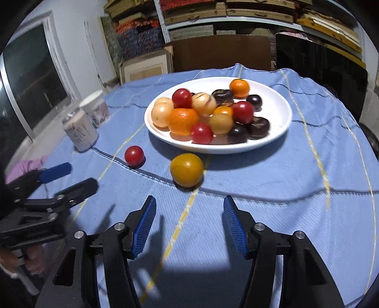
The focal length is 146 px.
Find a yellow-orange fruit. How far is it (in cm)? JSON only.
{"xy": [186, 169], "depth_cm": 14.8}
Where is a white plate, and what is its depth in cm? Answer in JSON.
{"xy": [279, 104], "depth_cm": 21.3}
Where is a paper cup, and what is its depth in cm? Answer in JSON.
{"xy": [96, 111], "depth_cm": 29.6}
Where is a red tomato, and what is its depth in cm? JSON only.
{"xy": [134, 155], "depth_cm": 19.1}
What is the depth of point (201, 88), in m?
0.31
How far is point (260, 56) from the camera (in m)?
0.81
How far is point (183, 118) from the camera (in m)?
0.19
